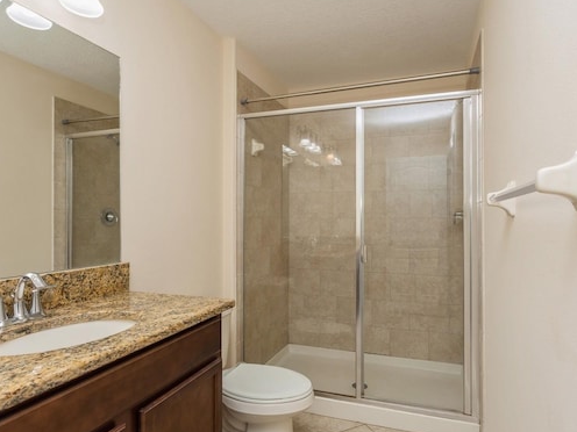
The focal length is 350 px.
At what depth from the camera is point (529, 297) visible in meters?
0.99

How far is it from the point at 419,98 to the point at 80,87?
1813mm

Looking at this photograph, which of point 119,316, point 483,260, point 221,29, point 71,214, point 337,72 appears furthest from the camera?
point 337,72

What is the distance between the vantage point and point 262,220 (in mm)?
2753

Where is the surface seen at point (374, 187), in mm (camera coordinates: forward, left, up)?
(2539, -641, 211)

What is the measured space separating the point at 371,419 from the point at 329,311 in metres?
0.90

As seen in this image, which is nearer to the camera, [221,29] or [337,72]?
[221,29]

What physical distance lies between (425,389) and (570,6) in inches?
91.6

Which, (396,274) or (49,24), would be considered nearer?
(49,24)

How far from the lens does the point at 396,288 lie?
2.68m

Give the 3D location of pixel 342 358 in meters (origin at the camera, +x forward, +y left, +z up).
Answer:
(2.71, -0.43, -1.13)

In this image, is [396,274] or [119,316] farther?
[396,274]

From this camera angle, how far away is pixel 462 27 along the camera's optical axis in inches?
84.8

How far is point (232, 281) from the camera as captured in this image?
8.05 feet

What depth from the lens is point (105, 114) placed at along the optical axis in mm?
1617

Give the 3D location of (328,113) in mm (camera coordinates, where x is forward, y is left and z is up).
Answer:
(2493, -296, 742)

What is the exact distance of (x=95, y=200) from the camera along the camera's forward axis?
159 centimetres

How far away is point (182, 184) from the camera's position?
2057mm

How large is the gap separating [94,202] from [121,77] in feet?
1.97

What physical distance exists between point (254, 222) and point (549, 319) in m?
2.07

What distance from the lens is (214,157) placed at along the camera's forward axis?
93.5 inches

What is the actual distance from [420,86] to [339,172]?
109cm

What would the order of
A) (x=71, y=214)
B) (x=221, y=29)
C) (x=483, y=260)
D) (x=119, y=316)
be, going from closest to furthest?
(x=119, y=316) < (x=71, y=214) < (x=483, y=260) < (x=221, y=29)
